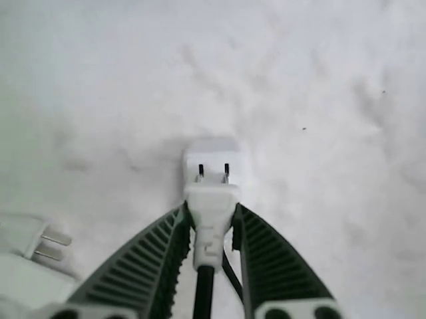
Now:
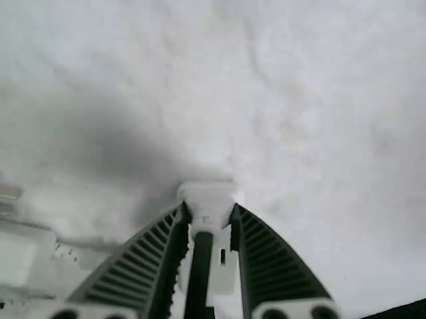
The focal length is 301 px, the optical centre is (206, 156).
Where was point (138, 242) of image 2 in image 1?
on the gripper
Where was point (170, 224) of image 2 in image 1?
on the gripper
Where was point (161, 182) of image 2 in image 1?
hidden
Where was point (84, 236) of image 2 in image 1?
hidden
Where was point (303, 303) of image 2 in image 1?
on the gripper
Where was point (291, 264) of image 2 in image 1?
on the gripper
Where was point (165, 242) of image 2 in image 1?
on the gripper
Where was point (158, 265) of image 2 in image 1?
on the gripper
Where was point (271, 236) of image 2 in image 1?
on the gripper
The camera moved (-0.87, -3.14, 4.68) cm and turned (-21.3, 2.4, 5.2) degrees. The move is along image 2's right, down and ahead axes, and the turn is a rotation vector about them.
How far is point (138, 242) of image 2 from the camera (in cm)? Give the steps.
Same point in image 1: it moves with the camera, so can't triangulate
Depth by eye ≈ 10.2 cm
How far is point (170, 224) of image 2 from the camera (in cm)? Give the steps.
Same point in image 1: it moves with the camera, so can't triangulate
Depth by eye ≈ 11.7 cm
